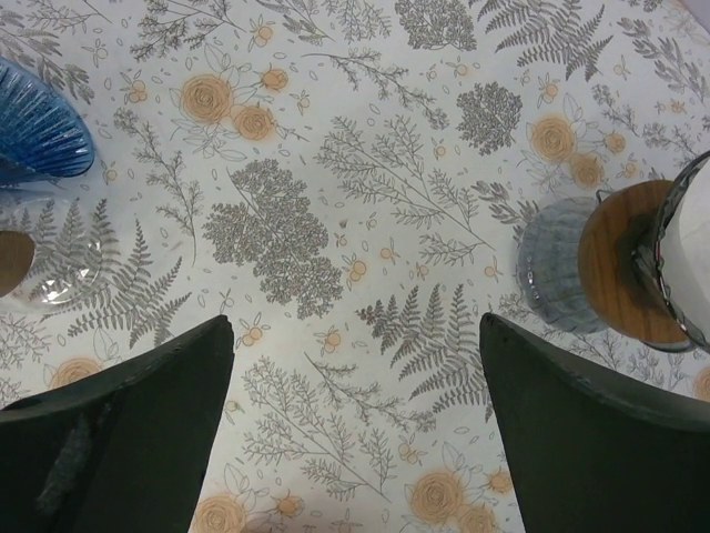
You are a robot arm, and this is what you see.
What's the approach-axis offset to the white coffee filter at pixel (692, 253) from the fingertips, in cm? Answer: 4.1 centimetres
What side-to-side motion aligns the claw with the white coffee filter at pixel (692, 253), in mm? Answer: right by 143 millimetres
